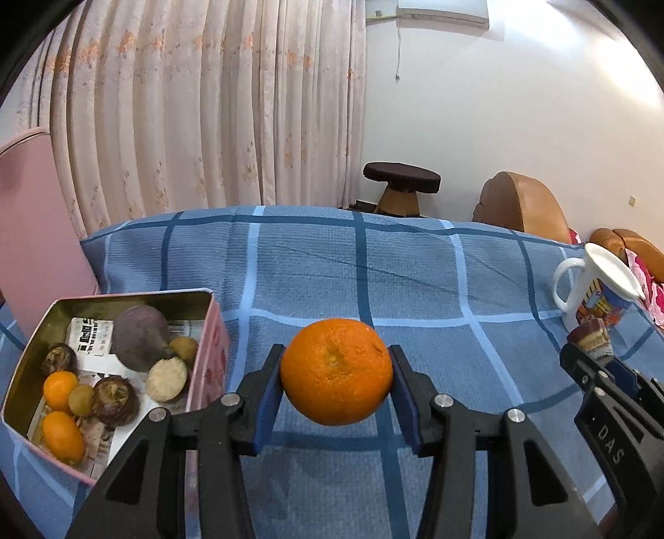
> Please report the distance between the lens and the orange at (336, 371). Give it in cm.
Close to 8.7 cm.
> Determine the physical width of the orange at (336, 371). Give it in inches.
Best guess: 1.7 in.
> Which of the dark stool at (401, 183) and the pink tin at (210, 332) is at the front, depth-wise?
The pink tin is nearer.
